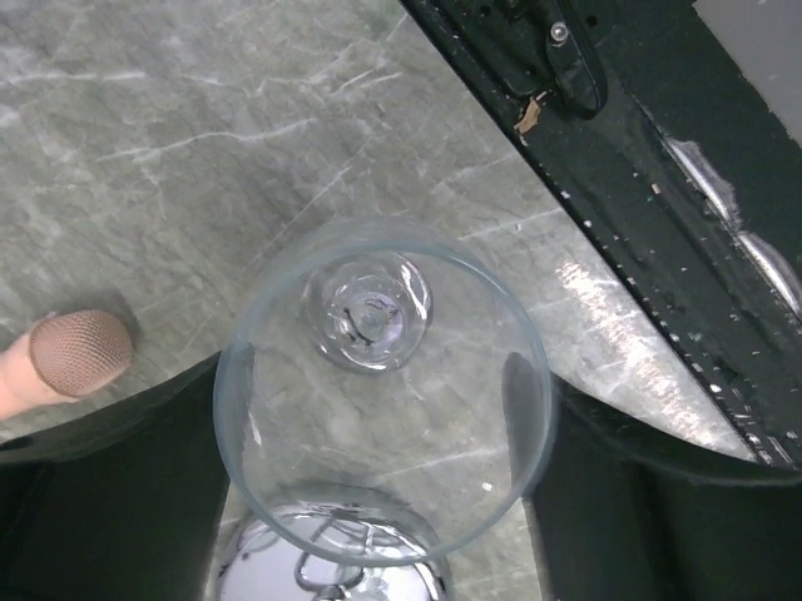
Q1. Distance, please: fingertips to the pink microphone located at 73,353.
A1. 19.5 centimeters

